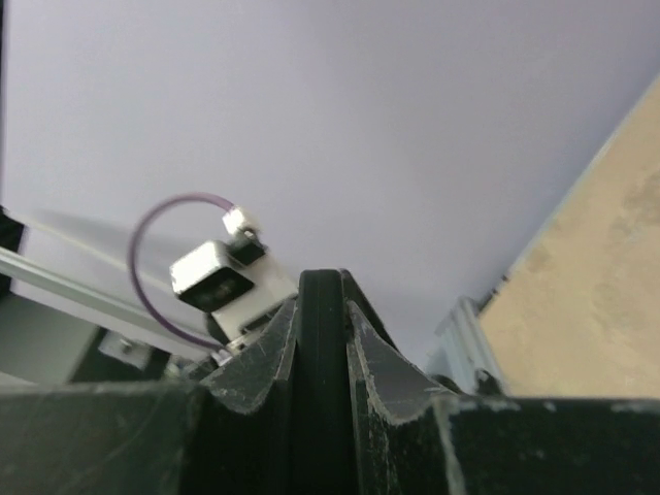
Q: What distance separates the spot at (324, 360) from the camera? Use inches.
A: 4.3 in
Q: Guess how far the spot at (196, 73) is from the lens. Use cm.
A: 71.1 cm
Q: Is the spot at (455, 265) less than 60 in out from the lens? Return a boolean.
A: True
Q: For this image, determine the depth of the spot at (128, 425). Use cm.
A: 3.5 cm
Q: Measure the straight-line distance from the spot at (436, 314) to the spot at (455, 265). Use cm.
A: 11.1 cm
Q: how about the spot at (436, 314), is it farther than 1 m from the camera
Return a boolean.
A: False
